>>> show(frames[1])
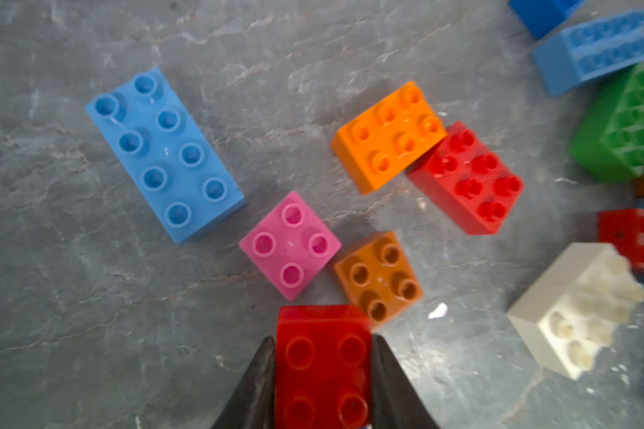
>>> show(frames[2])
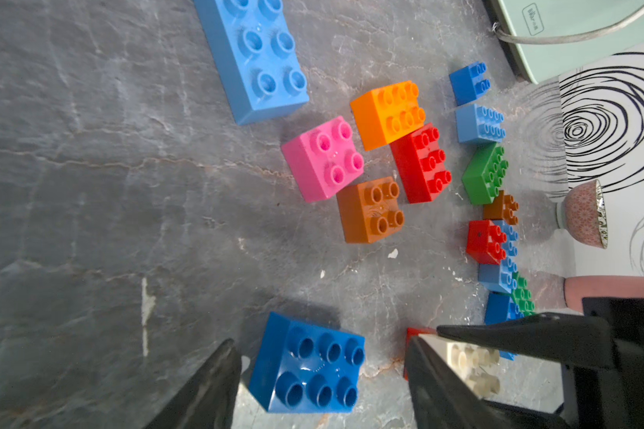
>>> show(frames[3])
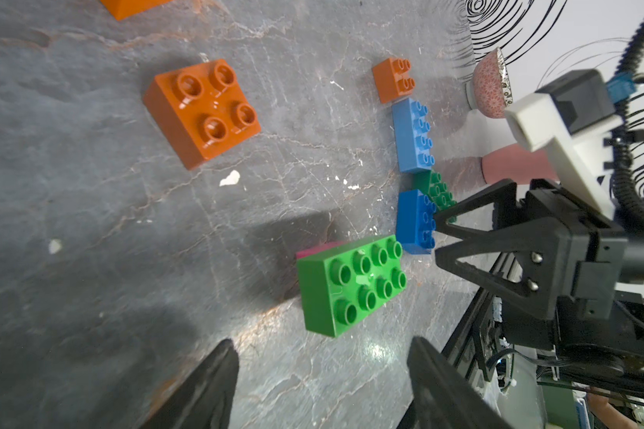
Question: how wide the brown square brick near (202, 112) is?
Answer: 36 millimetres.

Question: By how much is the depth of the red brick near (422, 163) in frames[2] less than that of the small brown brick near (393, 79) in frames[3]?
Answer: 46 millimetres.

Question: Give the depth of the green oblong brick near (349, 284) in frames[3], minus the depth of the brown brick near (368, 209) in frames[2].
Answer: -24 millimetres.

